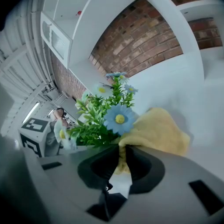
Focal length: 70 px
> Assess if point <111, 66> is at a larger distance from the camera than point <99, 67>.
no
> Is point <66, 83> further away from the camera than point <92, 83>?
yes
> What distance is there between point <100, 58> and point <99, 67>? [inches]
4.7 inches
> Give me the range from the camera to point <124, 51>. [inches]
16.7 inches
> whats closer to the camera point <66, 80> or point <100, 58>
point <100, 58>
